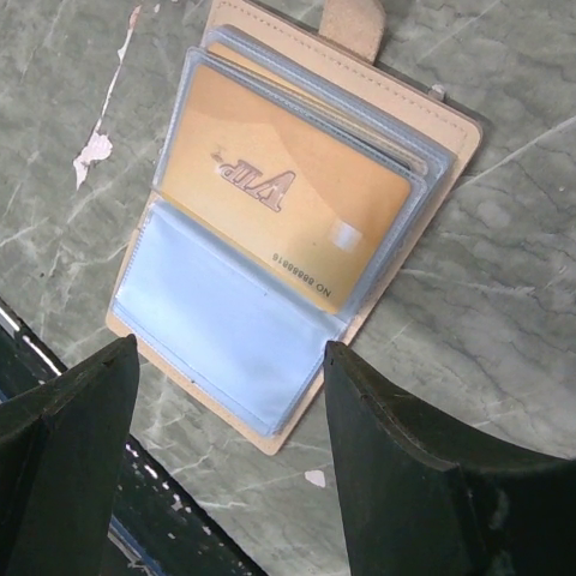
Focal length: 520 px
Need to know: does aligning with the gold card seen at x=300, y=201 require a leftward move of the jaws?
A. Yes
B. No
B
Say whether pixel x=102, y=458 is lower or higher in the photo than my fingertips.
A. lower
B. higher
A
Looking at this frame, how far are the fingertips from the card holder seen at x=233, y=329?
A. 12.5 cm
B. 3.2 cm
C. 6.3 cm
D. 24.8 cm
C
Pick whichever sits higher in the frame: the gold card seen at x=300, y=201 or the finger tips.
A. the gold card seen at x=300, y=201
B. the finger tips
A
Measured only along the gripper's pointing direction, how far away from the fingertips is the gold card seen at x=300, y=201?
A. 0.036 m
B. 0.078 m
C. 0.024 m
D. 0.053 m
D
